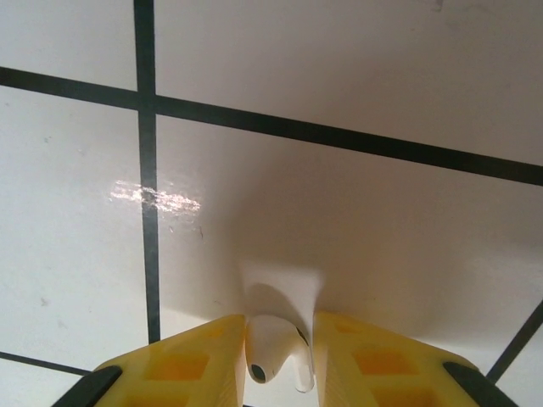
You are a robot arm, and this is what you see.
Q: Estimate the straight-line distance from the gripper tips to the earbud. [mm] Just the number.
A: 6
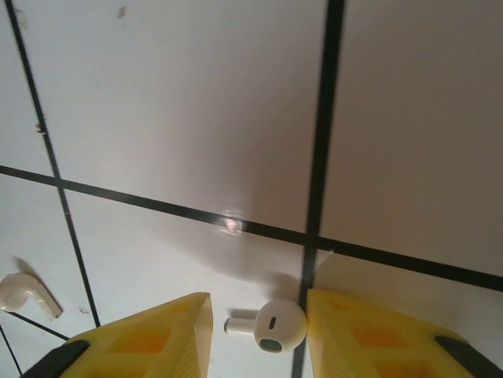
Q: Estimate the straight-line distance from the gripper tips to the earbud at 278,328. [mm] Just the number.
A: 8
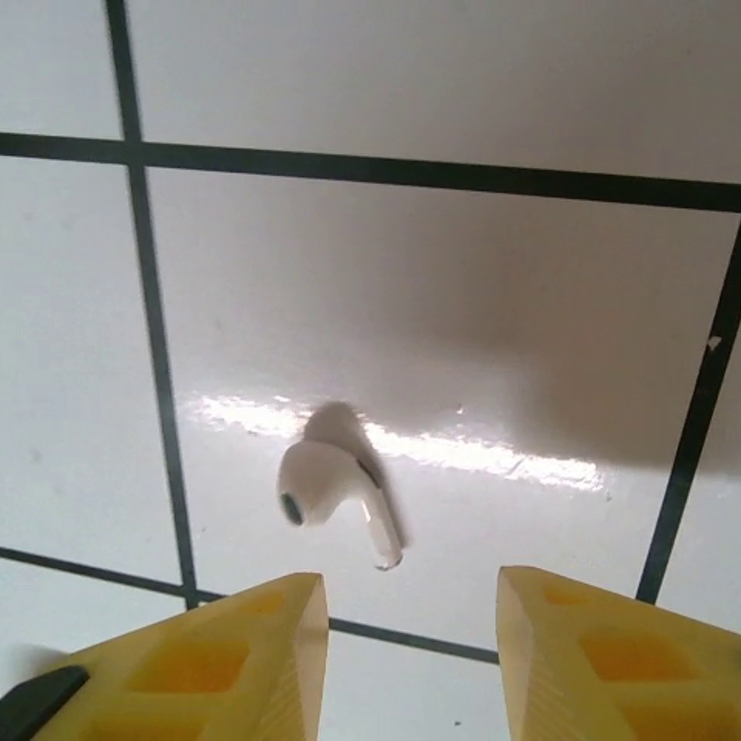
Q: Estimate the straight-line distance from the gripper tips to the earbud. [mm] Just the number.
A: 32
